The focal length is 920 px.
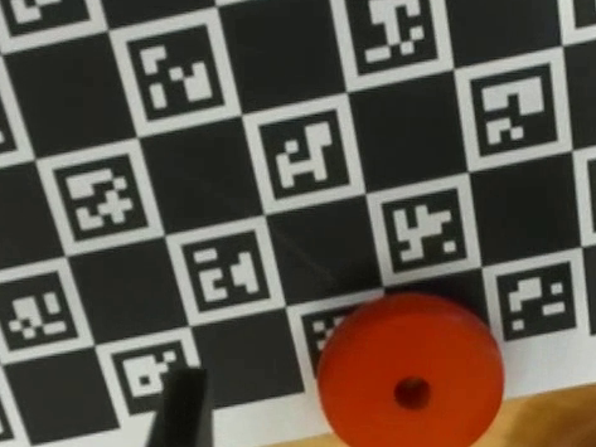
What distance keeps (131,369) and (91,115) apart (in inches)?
2.10

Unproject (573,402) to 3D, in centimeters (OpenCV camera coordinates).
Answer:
(6.6, 4.3, 22.1)

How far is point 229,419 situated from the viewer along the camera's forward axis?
194mm

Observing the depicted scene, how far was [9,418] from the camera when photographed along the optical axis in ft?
0.632

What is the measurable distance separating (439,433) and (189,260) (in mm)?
61

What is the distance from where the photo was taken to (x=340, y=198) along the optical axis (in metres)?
0.179

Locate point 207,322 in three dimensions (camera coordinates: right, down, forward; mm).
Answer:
(-18, 20, 187)

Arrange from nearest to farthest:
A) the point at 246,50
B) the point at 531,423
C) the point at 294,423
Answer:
the point at 246,50
the point at 294,423
the point at 531,423

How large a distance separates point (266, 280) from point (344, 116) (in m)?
0.036

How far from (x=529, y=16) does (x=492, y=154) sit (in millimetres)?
26

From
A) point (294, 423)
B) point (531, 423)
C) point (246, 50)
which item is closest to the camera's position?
point (246, 50)

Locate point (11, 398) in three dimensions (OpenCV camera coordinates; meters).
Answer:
(-0.060, 0.037, 0.191)

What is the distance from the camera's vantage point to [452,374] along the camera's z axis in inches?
7.11

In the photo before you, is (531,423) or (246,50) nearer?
(246,50)

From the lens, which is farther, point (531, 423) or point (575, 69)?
point (531, 423)

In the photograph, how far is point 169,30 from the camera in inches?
6.63

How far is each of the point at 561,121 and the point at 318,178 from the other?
4.7cm

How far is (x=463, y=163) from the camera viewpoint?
0.178 metres

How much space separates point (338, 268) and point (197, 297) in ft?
0.095

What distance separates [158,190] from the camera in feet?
0.583

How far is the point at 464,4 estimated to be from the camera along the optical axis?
6.63 inches

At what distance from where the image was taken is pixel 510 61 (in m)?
0.172
